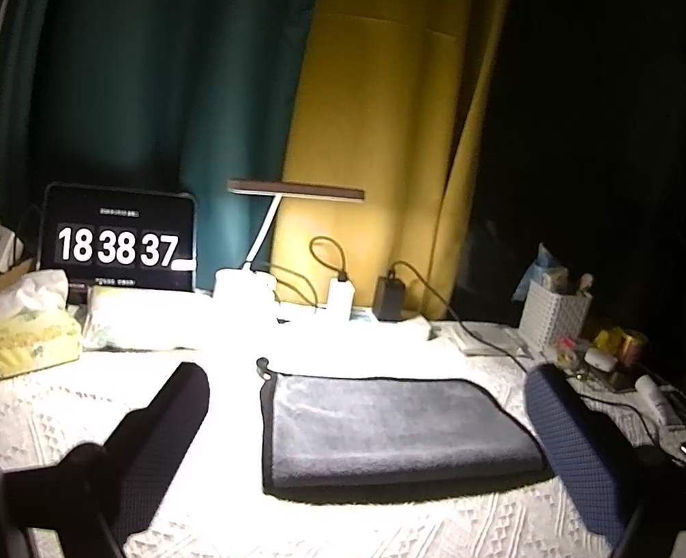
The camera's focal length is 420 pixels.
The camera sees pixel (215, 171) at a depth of 61.3 cm.
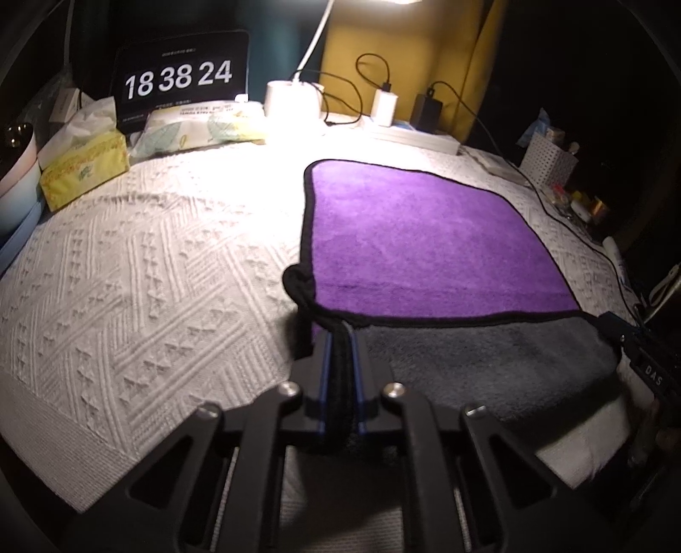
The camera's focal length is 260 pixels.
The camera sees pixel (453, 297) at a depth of 17.8 cm.
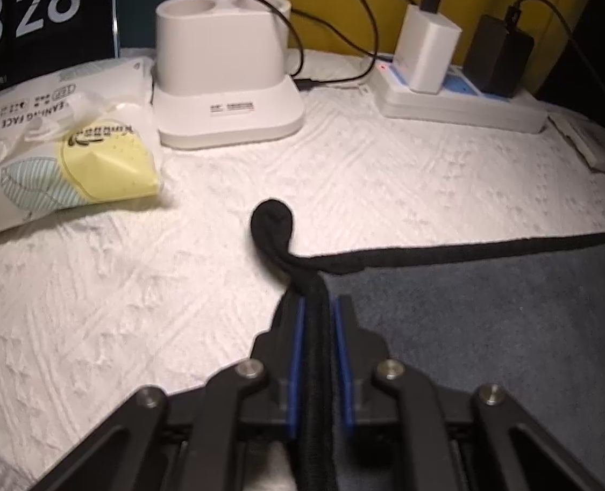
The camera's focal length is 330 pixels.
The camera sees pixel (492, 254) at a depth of 15.5 cm.
